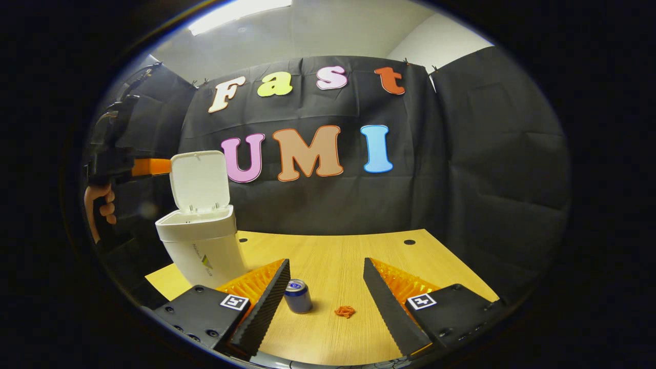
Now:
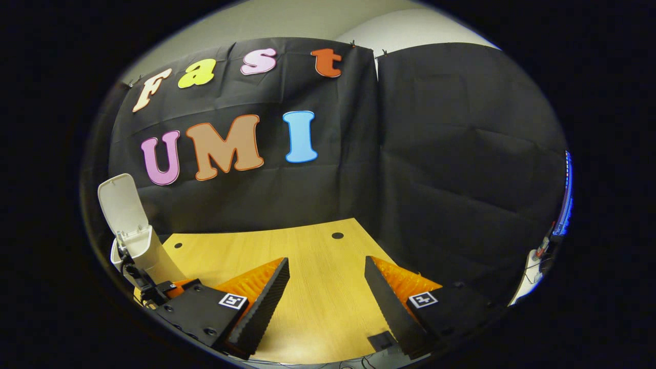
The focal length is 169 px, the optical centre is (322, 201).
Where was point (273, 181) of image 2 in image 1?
[351, 189]
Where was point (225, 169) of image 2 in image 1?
[307, 173]
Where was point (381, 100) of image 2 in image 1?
[442, 116]
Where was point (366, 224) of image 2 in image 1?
[436, 235]
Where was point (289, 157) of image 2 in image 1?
[367, 167]
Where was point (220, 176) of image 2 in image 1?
[301, 179]
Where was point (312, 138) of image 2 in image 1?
[388, 150]
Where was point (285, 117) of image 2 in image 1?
[362, 130]
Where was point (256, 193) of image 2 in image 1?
[335, 198]
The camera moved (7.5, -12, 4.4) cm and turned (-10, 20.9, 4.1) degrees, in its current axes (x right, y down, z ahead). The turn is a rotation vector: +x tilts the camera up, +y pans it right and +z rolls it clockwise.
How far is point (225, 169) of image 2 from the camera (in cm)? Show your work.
In image 1: (307, 173)
Lens distortion: too large to triangulate
Depth ~ 71.7 cm
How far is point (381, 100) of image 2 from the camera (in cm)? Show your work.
In image 1: (442, 116)
Lens distortion: too large to triangulate
Depth ~ 85.8 cm
